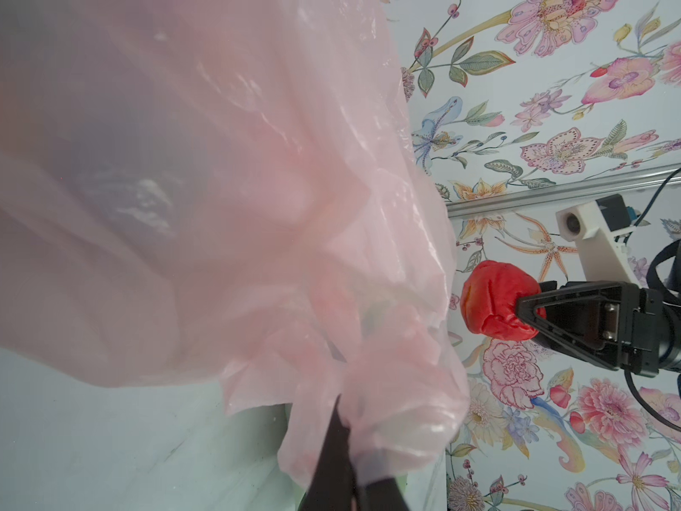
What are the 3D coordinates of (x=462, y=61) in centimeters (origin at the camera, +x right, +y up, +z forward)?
(19.9, 29.5, 45.2)

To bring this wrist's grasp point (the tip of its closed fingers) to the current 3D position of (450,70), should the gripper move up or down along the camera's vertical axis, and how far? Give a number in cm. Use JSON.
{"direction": "up", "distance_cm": 34.0}

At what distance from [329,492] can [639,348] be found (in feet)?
0.927

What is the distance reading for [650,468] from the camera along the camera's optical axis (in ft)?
1.796

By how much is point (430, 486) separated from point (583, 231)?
0.552 meters

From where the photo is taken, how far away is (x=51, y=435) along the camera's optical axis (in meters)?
0.145

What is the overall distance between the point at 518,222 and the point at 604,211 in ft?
1.921

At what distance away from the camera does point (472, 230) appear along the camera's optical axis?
0.844 meters

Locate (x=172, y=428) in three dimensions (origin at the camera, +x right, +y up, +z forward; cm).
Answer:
(-10.7, -10.3, 19.0)

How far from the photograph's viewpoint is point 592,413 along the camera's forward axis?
24.07 inches

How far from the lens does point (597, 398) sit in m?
0.611

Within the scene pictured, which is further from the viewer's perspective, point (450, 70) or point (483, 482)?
point (483, 482)

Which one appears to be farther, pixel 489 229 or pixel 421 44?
pixel 489 229

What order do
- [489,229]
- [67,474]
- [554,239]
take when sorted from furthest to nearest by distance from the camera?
[489,229], [554,239], [67,474]

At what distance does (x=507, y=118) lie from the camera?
21.80 inches

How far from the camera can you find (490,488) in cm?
67.9

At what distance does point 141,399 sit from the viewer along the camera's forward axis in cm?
17.7

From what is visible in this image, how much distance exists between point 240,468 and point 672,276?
0.415 metres

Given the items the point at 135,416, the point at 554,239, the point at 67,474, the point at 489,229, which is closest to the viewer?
the point at 67,474

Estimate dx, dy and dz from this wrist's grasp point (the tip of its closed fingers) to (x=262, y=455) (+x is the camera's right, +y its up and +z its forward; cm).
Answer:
(-6.8, -10.7, 15.1)

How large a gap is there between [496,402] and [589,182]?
0.565 meters

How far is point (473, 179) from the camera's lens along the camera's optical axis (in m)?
0.745

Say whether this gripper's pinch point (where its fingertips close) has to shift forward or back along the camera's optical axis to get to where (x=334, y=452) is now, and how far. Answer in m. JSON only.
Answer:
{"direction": "back", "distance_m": 0.018}

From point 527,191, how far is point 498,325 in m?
0.646

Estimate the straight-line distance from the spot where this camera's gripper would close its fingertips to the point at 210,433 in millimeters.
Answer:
165

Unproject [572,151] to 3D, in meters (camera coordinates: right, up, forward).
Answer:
(0.519, 0.217, 0.611)

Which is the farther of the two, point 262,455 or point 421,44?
point 421,44
